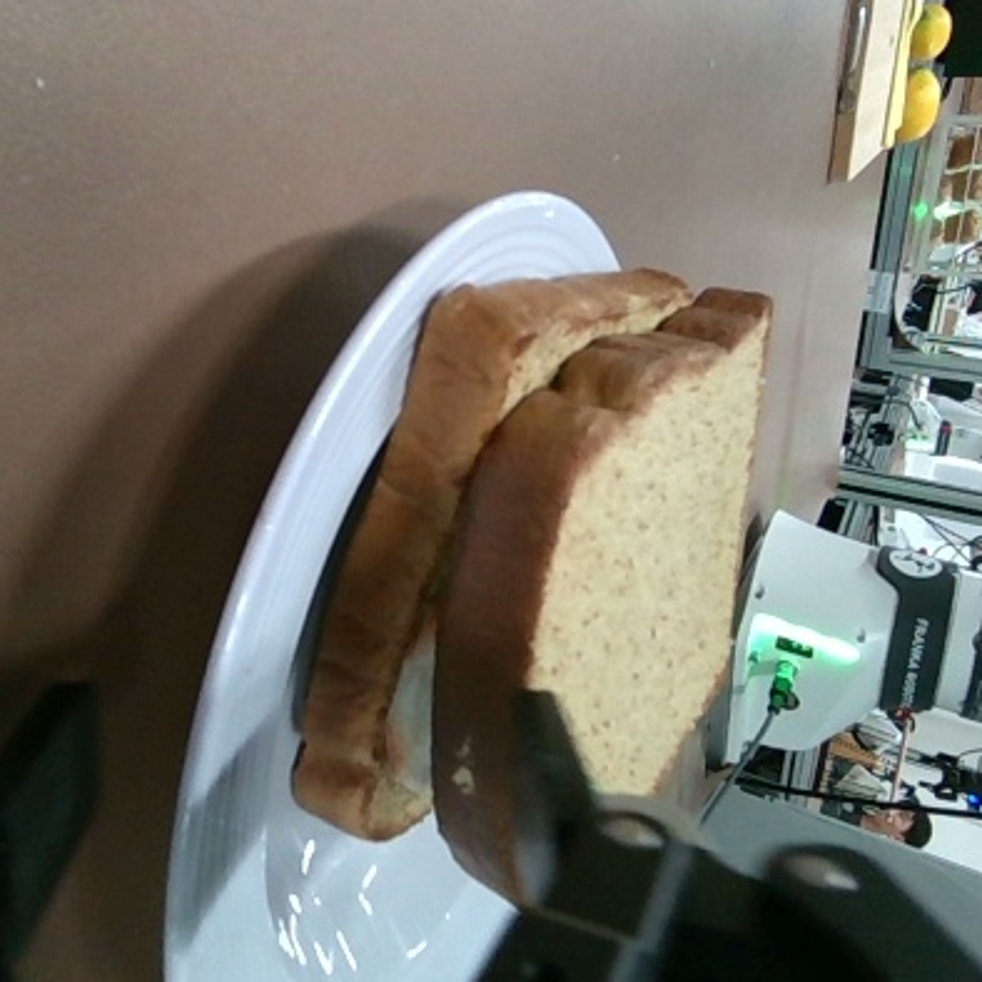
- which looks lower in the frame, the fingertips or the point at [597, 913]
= The point at [597, 913].
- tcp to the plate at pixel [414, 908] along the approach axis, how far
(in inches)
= 3
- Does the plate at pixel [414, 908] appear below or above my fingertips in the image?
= Below.
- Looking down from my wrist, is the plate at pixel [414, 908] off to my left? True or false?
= False.
